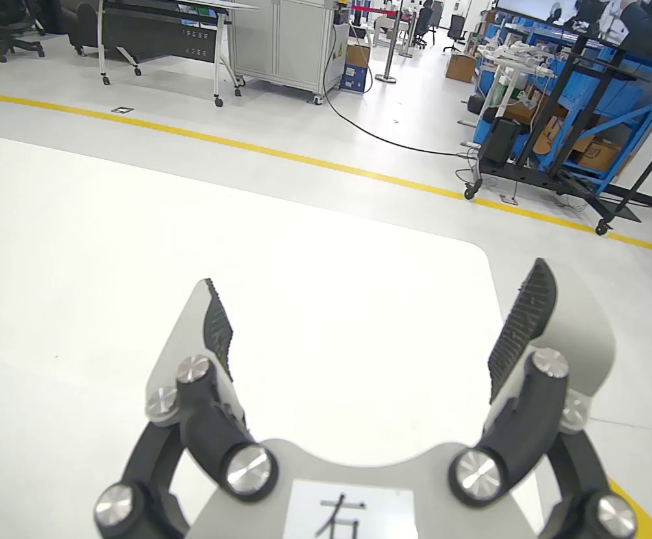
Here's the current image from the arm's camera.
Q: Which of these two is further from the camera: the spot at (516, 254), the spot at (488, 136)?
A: The spot at (488, 136).
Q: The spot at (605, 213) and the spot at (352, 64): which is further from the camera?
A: The spot at (352, 64).
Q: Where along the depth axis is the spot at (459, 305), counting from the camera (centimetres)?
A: Around 39 cm.
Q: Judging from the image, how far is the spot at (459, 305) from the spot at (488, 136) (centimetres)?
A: Around 216 cm.
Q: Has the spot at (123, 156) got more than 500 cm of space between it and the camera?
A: No.
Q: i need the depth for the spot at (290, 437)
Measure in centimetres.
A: Around 27 cm.
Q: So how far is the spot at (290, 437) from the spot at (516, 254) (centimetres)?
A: Around 182 cm.
